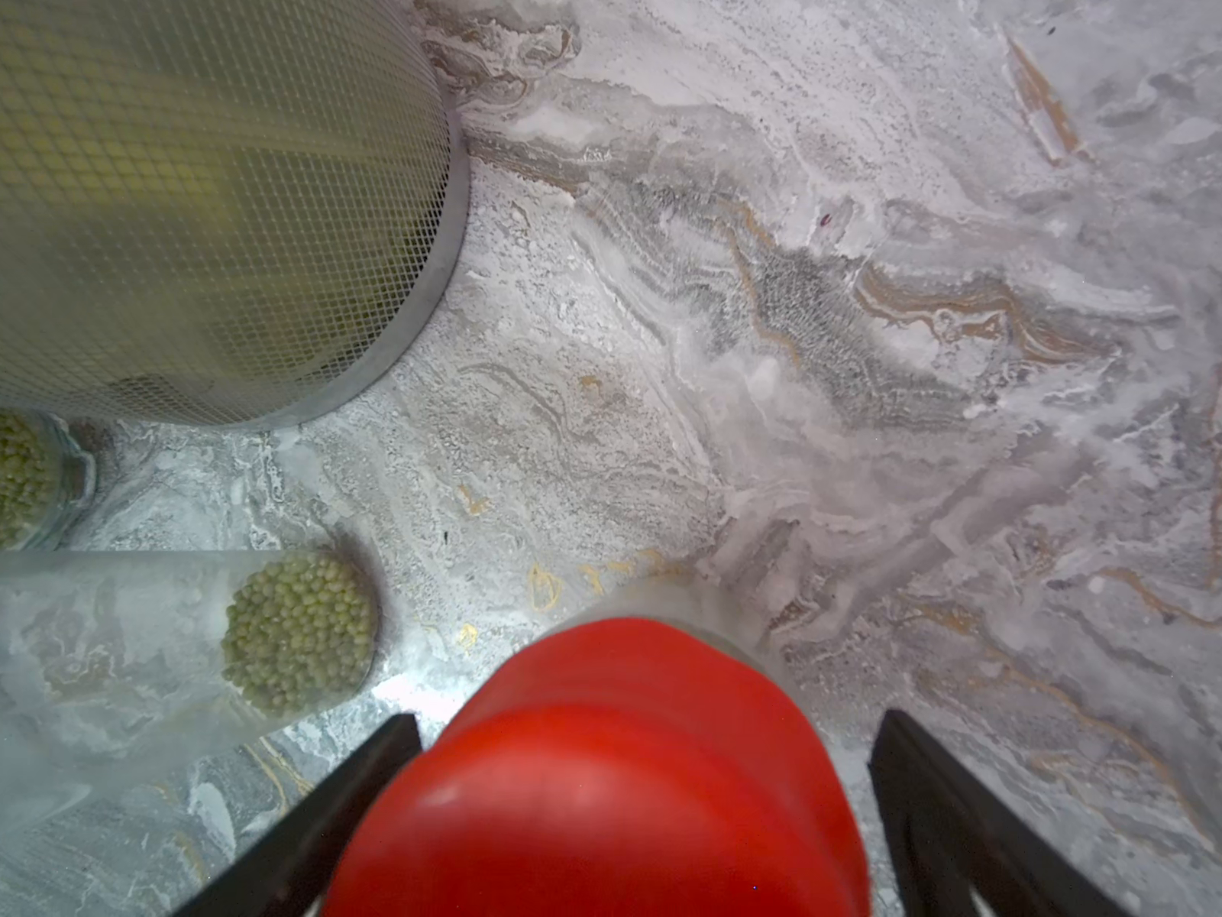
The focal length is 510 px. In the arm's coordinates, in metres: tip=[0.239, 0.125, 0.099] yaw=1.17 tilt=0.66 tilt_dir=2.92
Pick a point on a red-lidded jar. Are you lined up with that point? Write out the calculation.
Red-lidded jar: at (619, 754)
Going straight down, the gripper lands at: (676, 653)
Offset right in the image ≈ 0.003 m
Offset up in the image ≈ 0.013 m, ignoring height (the point only appears below the landing spot because of the viewpoint)
Image right, in the arm's axes = (cos(yaw), sin(yaw)) = (cos(1.17), sin(1.17)) = (0.390, 0.921)
Image up, in the arm's axes = (-sin(yaw), cos(yaw)) = (-0.921, 0.390)
Move = offset right × image right + offset up × image up = 0.003 × (0.390, 0.921) + 0.013 × (-0.921, 0.390) = (-0.011, 0.008) m
Target = tip + move = (0.239, 0.125) + (-0.011, 0.008) = (0.228, 0.133) m
Length of the move = √((-0.011)² + 0.008²) = 0.014 m
Lined up (within 0.02 m)? 0.014 < 0.02, so yes
